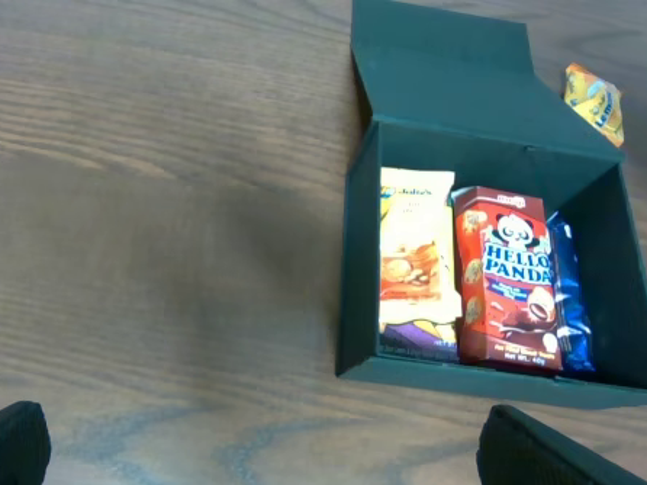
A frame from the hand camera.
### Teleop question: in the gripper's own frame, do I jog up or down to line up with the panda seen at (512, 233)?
down

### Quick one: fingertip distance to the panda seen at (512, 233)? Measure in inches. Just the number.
13.2

